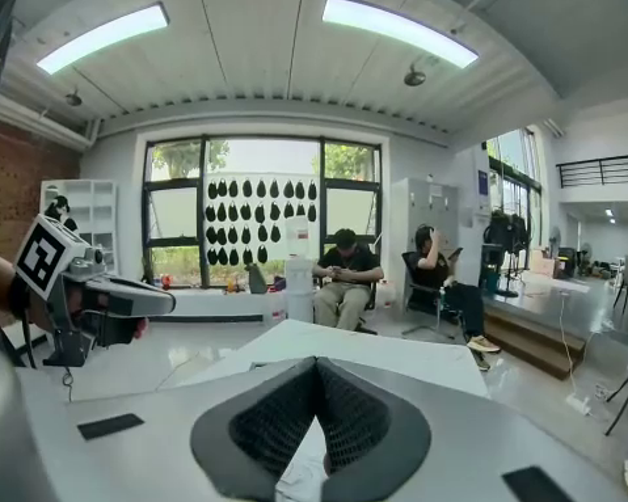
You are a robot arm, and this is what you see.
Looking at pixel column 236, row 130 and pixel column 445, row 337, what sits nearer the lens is pixel column 445, row 337.
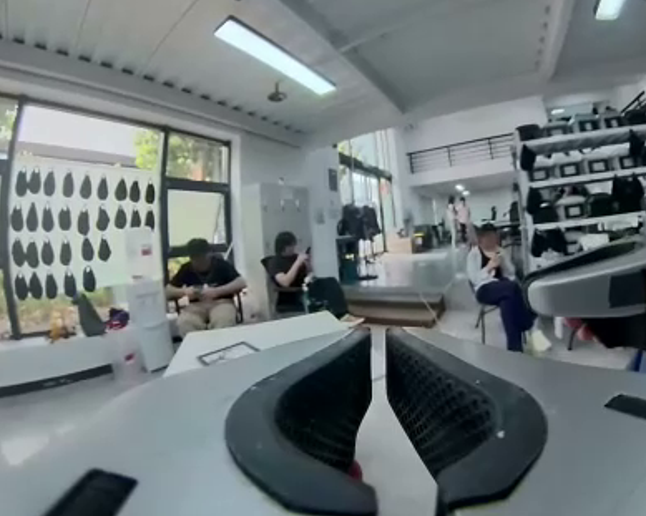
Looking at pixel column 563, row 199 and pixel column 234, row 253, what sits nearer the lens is pixel column 563, row 199.
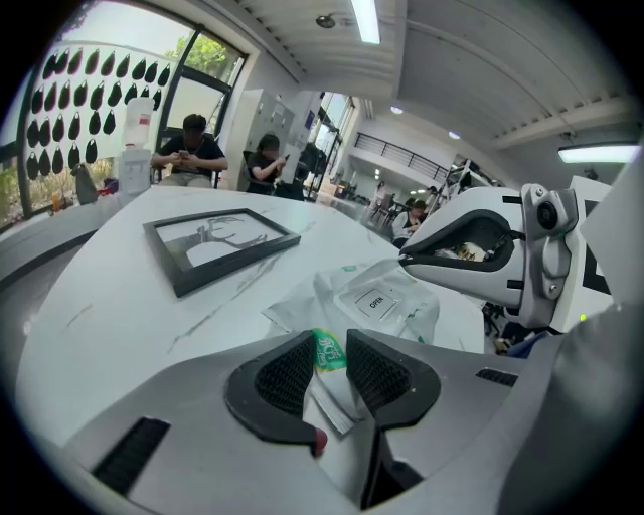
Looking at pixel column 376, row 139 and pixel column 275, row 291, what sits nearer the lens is pixel column 275, row 291.
